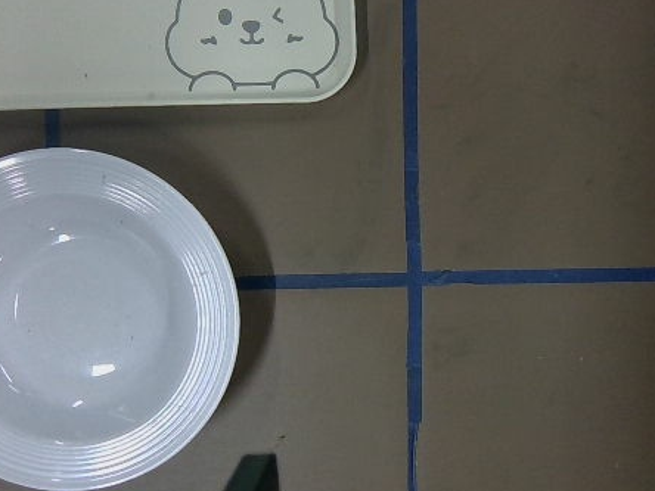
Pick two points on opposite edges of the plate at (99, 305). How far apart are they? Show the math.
Actual span ≈ 21.9 cm
Opposite edges: (98, 154), (98, 487)
Span in pixels = 487 − 154 = 333 px
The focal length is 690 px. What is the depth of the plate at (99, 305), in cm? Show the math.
Depth = focal length × actual span / span in pixels = 690 × 21.9 / 333 = 45.4 cm
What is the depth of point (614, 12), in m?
0.477
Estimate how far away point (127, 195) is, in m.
0.441
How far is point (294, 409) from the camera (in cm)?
48.2
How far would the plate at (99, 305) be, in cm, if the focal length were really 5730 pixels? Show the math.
Depth = focal length × actual span / span in pixels = 5730 × 21.9 / 333 = 376.8 cm
